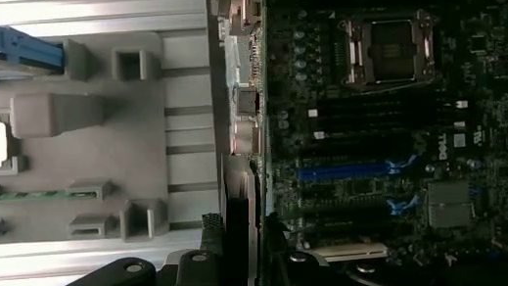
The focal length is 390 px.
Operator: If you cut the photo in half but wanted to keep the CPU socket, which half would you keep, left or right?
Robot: right
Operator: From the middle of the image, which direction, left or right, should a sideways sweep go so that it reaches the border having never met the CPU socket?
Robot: left
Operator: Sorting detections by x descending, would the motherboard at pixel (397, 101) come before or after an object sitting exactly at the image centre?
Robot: before
